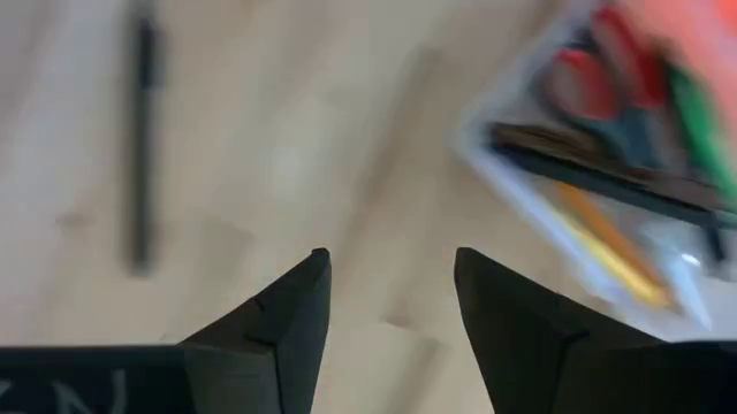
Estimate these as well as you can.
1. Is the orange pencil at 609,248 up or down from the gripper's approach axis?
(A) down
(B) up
(A)
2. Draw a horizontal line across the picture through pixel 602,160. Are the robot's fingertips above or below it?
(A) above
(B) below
(B)
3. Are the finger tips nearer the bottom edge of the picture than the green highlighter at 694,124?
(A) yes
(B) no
(A)
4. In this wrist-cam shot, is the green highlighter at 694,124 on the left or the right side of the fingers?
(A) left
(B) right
(B)
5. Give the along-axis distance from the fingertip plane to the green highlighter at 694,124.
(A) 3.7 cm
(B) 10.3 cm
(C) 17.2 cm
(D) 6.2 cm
(B)
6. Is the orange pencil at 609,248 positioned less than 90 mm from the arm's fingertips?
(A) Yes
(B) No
(B)
